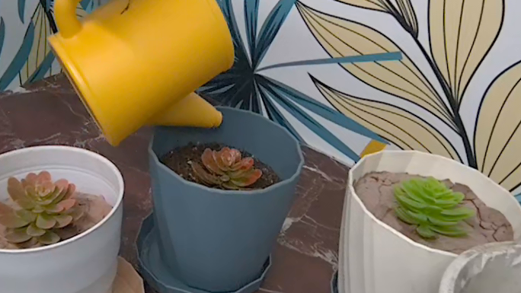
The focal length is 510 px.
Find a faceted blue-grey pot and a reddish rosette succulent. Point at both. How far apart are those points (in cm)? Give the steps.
Faceted blue-grey pot: at (222, 229), depth ≈ 41.6 cm
Reddish rosette succulent: at (222, 167), depth ≈ 45.4 cm
Difference in the image plane ≈ 4.7 cm
Depth difference = 45.4 - 41.6 = 3.8 cm
Total distance = sqrt(difference in the image plane^2 + depth difference^2) = sqrt(4.7^2 + 3.8^2) = 6.0 cm
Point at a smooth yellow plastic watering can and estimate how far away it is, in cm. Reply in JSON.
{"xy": [143, 53], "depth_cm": 35.2}
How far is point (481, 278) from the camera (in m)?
0.34
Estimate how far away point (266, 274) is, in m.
0.51
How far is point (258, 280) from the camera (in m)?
0.48
